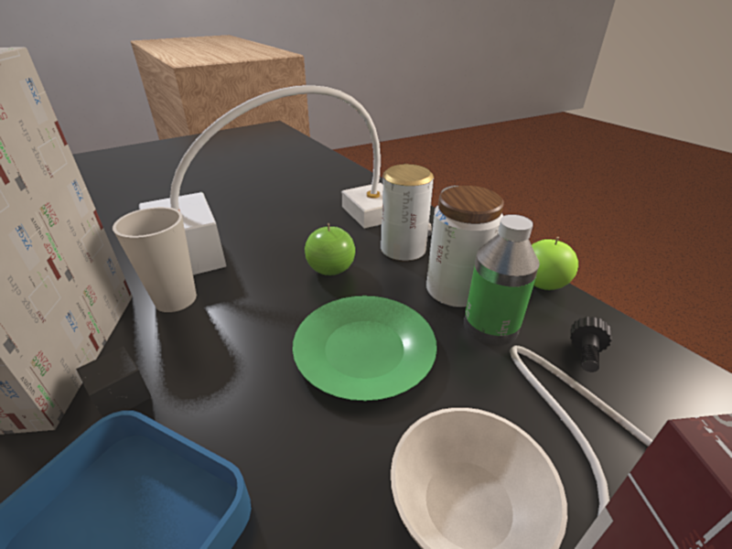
By my estimate, the bottle seen at 501,283 is 15.8 inches from the camera.
The estimated depth of the plate seen at 364,348 from the camera is 17.3 inches.
In this image, the depth of the block seen at 113,382 is roughly 14.1 inches.
The camera sees the spot at 180,389 at a depth of 15.8 inches.
In this image, the depth of the spot at 502,321 is roughly 16.9 inches.
Comparing how far the spot at 220,216 and the can seen at 405,211 are from the camera, the farther is the spot at 220,216.
In terms of distance to the camera, between the spot at 546,499 and the spot at 419,295 the larger belongs to the spot at 419,295.
Seen from the camera, the spot at 585,251 lies at a depth of 89.8 inches.
